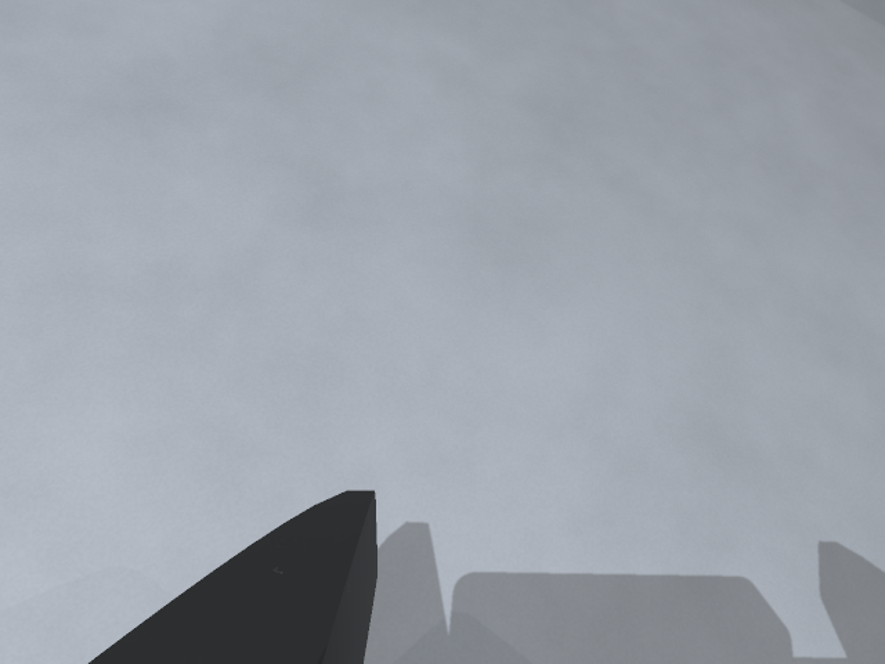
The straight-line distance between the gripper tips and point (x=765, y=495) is 94 millimetres.
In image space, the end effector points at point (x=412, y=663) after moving down.
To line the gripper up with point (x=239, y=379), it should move 90 millimetres left and 9 millimetres up.
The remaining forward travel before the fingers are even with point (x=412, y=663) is 15 millimetres.
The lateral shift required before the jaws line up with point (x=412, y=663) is 43 millimetres left.
